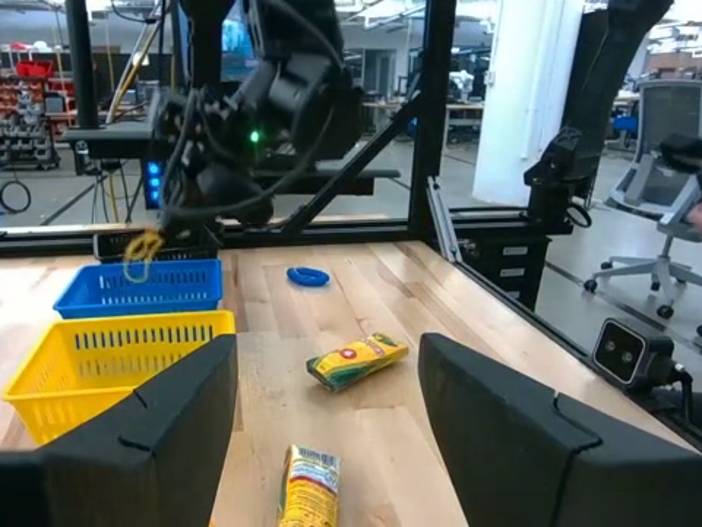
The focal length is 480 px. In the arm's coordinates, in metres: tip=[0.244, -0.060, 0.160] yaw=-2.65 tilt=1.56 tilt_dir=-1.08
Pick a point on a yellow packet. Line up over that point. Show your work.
Yellow packet: pixel (312, 467)
Spot straight below the gripper: below the picture
Offset right in the picture ≈ 0.003 m
Offset up in the picture ≈ 0.131 m
Picture right, in the arm's axes = (cos(yaw), sin(yaw)) = (cos(-2.65), sin(-2.65)) = (-0.882, -0.472)
Picture up, in the arm's axes = (-sin(yaw), cos(yaw)) = (0.472, -0.882)
Move = offset right × picture right + offset up × picture up = 0.003 × (-0.882, -0.472) + 0.131 × (0.472, -0.882) = (0.059, -0.117) m
Goal = tip + move = (0.244, -0.060) + (0.059, -0.117) = (0.303, -0.177) m
Length of the move = √(0.059² + (-0.117)²) = 0.131 m
Lined up before moving (within 0.02 m)? 0.131 ≥ 0.02, so no
